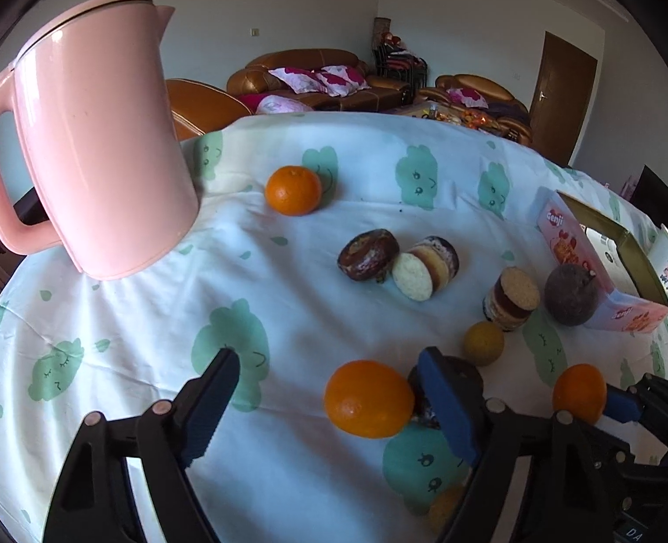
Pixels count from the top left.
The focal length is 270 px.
Which would the camera see as farther away: pixel [288, 261] or pixel [412, 157]? Answer: Between pixel [288, 261] and pixel [412, 157], the object deeper in the scene is pixel [412, 157].
Give me the range from the camera to pixel [458, 479]. I need it in cm. Answer: The photo places pixel [458, 479] at a depth of 9.3 cm.
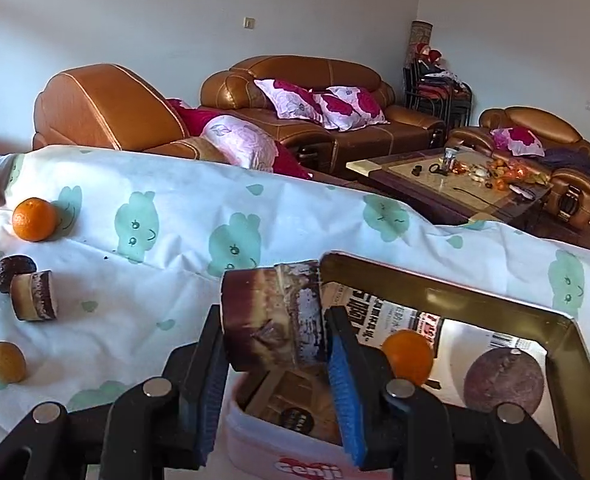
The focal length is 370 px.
Which would the camera see as farther away: pixel [163, 89] or pixel [507, 34]? Answer: Between pixel [163, 89] and pixel [507, 34], the object deeper in the scene is pixel [507, 34].
Give me the range from the camera to pixel [355, 94]. I need it in cm. Answer: The photo places pixel [355, 94] at a depth of 293.2 cm.
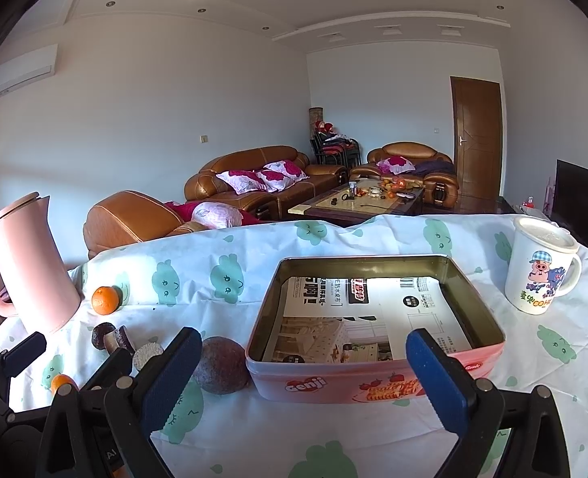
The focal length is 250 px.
Which would the camera see as farther away: pixel [425, 444] or pixel [347, 66]? Answer: Between pixel [425, 444] and pixel [347, 66], the object deeper in the scene is pixel [347, 66].
Give me the range from the camera to pixel [158, 333]. I need it in cm. Answer: The photo places pixel [158, 333] at a depth of 24.4 cm.
